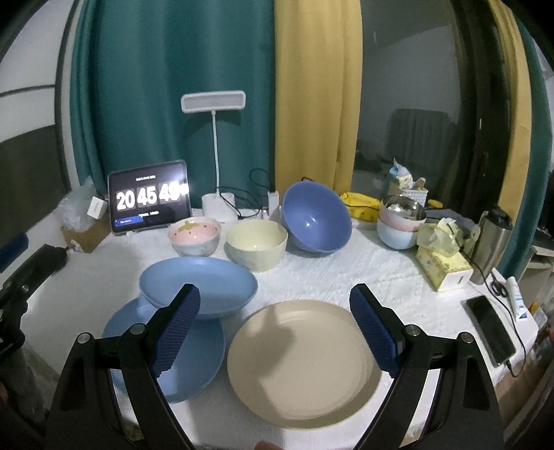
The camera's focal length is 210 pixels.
Check if the white desk lamp at (x=215, y=104) is closer to camera than the beige plate at (x=301, y=360).
a) Yes b) No
Answer:
b) No
The tablet clock at (x=150, y=197): less than 38 centimetres from camera?
a) Yes b) No
Answer:
b) No
closer one? the tissue box at (x=441, y=267) / the cream bowl at (x=257, y=243)
a) the cream bowl b) the tissue box
Answer:
b) the tissue box
Depth to the tilted purple-blue bowl at (x=316, y=215), please.
a) 97.5 centimetres b) 25.6 centimetres c) 13.1 centimetres d) 50.0 centimetres
Answer:
d) 50.0 centimetres
For this photo, is pixel (x=261, y=366) or pixel (x=417, y=306) closer to the camera?
a) pixel (x=417, y=306) b) pixel (x=261, y=366)
Answer:
b) pixel (x=261, y=366)
Looking at this photo, what's the depth of pixel (x=235, y=392)?
a) 29.4 centimetres b) 78.6 centimetres c) 48.1 centimetres d) 18.0 centimetres
Answer:
d) 18.0 centimetres
